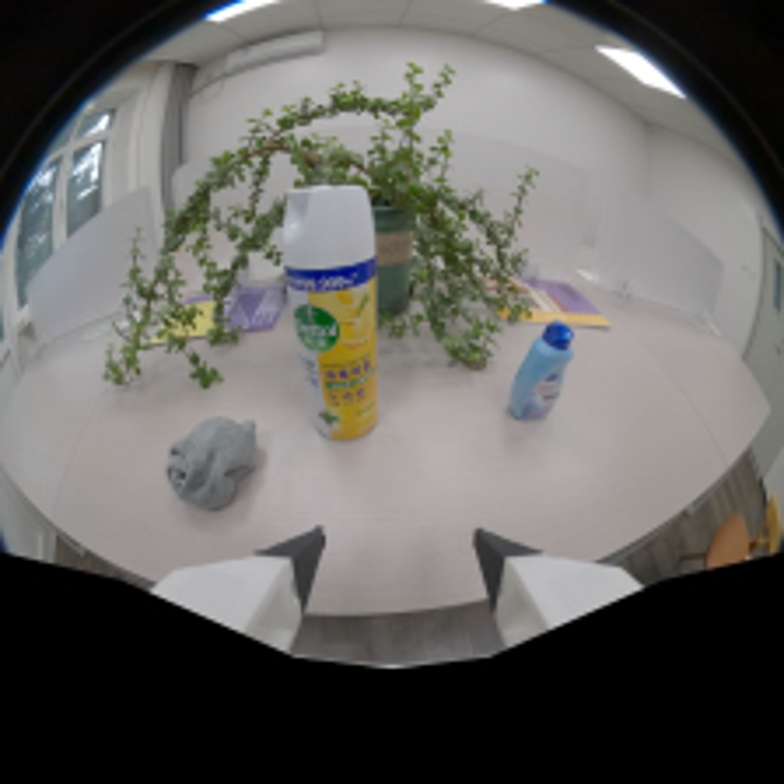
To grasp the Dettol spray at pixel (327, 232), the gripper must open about 5.6cm.
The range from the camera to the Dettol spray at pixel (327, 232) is 15.9cm.
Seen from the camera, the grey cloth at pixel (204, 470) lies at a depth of 20.3cm.
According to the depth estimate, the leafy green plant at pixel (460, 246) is 40.0cm from the camera.
